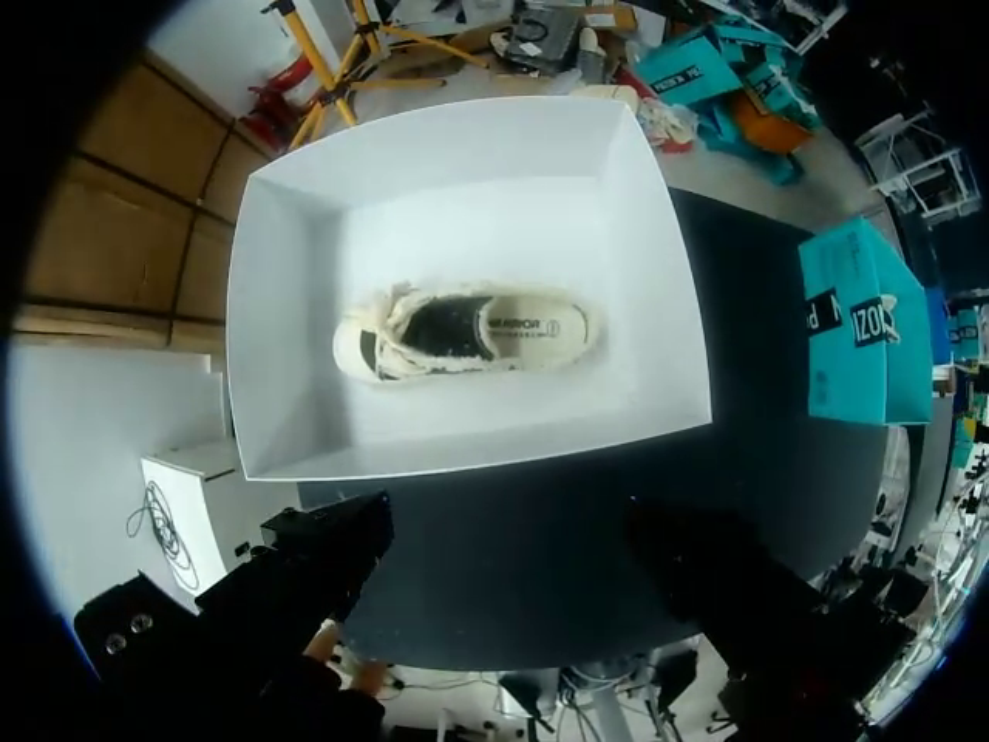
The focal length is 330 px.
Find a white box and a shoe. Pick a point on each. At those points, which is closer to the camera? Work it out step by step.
White box: pixel (541, 192), depth ~ 34.0 cm
Shoe: pixel (413, 333), depth ~ 27.5 cm
Comparison: 27.5 < 34.0
Closer: shoe
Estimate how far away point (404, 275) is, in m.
0.339
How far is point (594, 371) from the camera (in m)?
0.342
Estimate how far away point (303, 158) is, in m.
0.213
